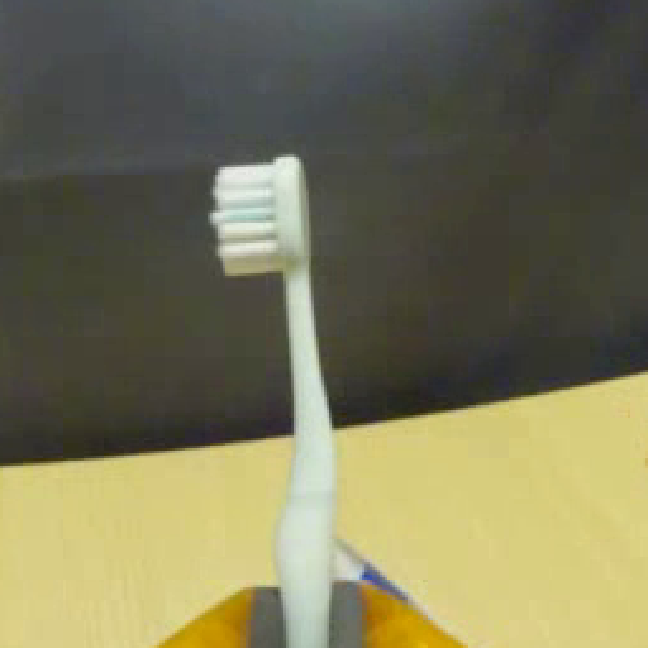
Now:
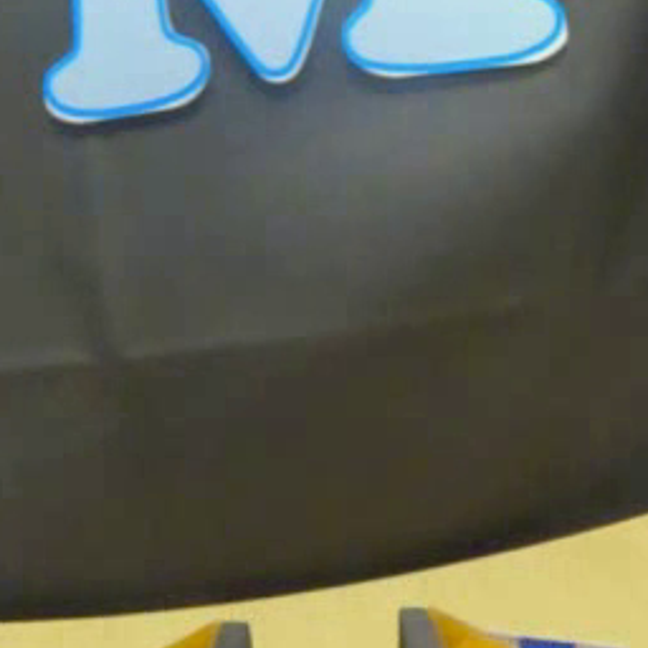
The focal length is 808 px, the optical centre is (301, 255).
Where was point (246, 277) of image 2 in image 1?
[138, 103]
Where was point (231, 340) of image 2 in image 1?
[116, 171]
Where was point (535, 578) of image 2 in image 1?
[419, 452]
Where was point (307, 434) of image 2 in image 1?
[190, 277]
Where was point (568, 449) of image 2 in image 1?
[465, 315]
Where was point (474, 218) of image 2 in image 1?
[393, 61]
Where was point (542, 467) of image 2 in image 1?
[436, 331]
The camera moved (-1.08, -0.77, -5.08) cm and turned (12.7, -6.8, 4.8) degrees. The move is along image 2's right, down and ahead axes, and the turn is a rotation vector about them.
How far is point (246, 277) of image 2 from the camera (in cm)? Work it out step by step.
Match in image 1: (138, 103)
Lens distortion: too large to triangulate
Estimated depth ≈ 65.0 cm
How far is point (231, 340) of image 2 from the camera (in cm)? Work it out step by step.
Match in image 1: (116, 171)
Lens distortion: too large to triangulate
Estimated depth ≈ 65.6 cm
